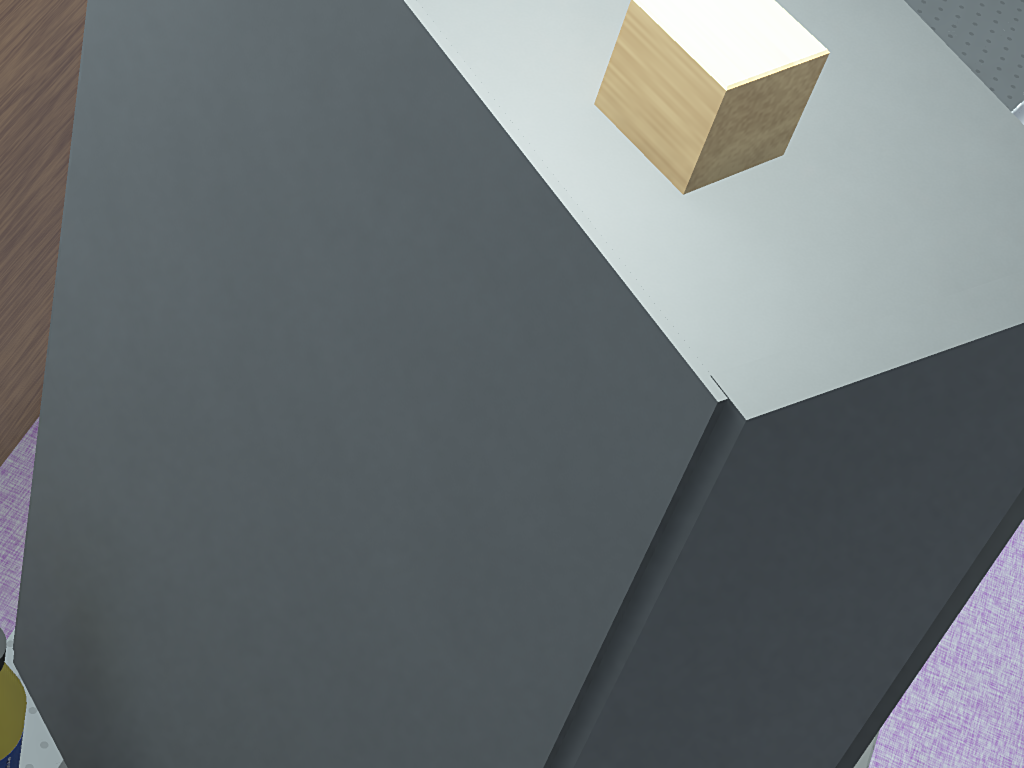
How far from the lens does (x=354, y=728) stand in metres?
0.83

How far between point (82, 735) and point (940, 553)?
0.57m

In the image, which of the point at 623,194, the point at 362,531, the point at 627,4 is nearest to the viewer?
the point at 623,194

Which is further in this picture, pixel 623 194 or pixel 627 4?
pixel 627 4

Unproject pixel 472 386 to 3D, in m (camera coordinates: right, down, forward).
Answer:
(-0.013, 0.001, 0.680)

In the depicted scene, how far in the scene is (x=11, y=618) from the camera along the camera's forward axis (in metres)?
2.09

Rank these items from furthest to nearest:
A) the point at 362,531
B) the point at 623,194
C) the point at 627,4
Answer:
the point at 362,531 > the point at 627,4 > the point at 623,194

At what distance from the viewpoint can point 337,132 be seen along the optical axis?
711 millimetres

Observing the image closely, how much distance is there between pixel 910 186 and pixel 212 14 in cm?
27.1

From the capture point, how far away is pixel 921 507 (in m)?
0.69

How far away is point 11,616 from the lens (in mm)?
2089

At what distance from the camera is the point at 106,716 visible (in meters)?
1.09

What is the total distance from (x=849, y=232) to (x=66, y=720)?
67.1 cm

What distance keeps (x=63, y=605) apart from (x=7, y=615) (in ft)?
3.36

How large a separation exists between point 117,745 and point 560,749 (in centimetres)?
45.2

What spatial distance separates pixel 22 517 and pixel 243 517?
1362 mm

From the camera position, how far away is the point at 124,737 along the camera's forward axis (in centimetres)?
107.8

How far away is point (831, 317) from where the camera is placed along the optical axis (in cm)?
60.3

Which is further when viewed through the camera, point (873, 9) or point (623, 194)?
point (873, 9)

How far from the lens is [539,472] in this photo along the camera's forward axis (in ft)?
2.16

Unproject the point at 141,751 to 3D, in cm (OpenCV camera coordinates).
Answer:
(-18.7, 18.6, 106.1)

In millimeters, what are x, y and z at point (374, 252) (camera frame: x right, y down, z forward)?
(-47, -45, 712)

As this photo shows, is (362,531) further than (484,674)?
Yes
